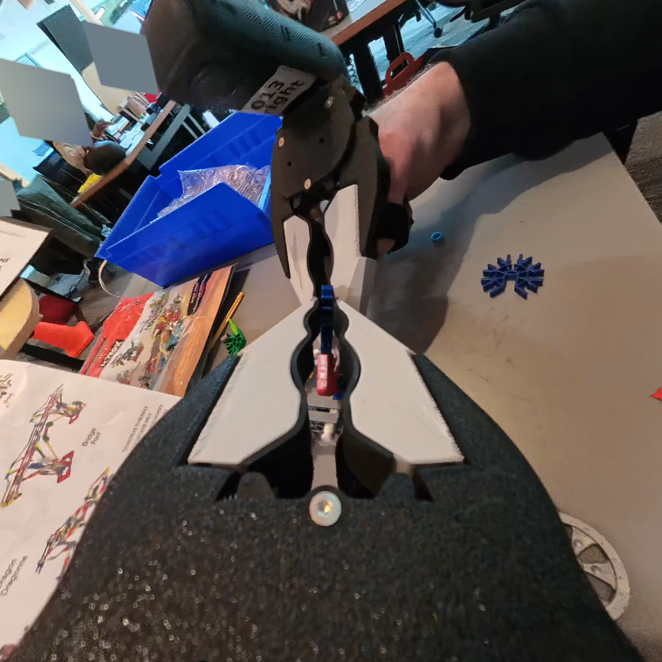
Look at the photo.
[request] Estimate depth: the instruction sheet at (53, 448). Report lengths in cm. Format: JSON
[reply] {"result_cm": 15}
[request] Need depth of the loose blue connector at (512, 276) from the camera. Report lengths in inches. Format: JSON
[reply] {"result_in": 8}
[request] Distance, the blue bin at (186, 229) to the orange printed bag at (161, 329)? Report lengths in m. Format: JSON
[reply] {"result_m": 0.15}
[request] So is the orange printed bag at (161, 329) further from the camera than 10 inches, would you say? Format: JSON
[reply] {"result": true}
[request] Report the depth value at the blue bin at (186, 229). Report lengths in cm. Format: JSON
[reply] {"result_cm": 37}
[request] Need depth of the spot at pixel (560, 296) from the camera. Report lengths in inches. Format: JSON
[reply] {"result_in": 7}
